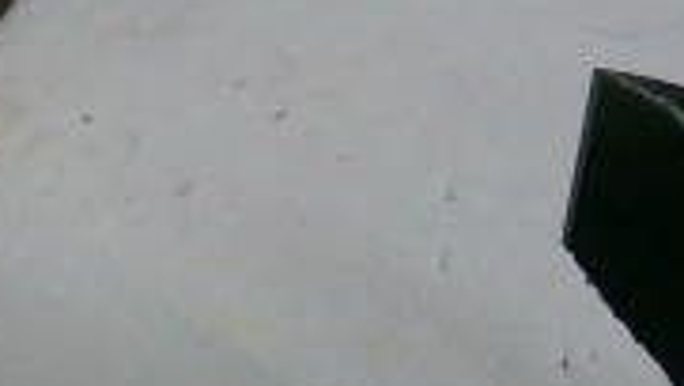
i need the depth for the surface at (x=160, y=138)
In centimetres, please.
17.7
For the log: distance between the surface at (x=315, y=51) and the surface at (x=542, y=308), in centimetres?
8.5
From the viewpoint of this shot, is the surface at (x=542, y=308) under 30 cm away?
Yes
